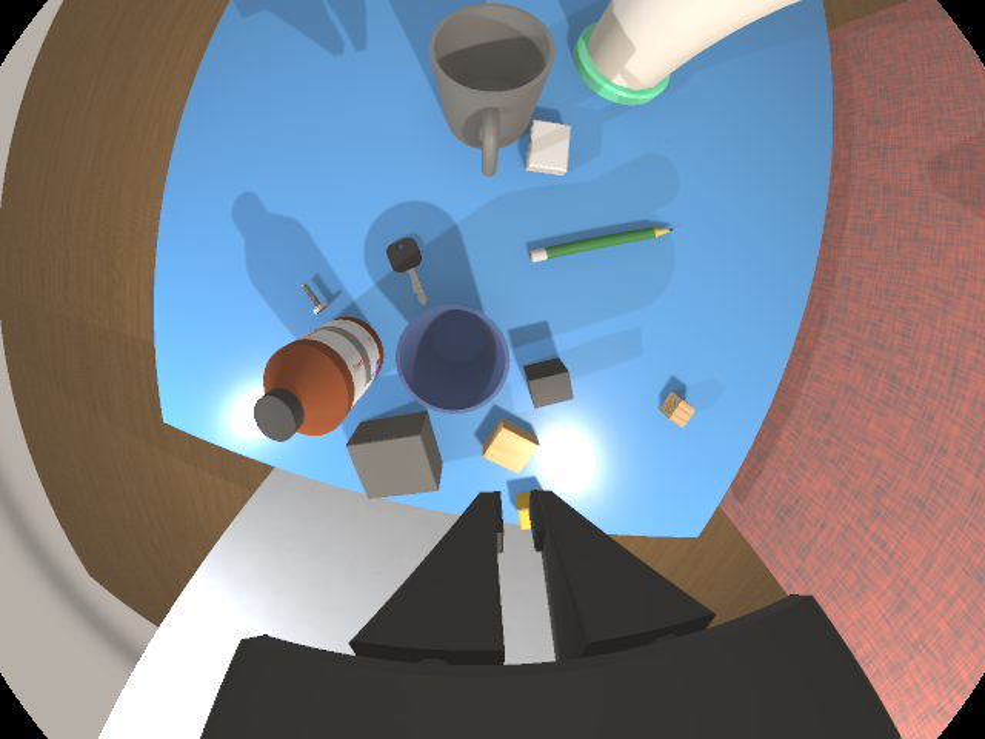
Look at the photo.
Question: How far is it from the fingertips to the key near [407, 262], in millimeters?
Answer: 239 millimeters

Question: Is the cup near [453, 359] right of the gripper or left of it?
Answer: left

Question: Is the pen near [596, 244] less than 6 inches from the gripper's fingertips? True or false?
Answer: false

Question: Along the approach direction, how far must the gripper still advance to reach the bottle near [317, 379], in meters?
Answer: 0.112 meters

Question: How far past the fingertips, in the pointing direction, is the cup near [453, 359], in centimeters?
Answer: 21.8 centimeters

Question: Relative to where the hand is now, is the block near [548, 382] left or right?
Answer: right

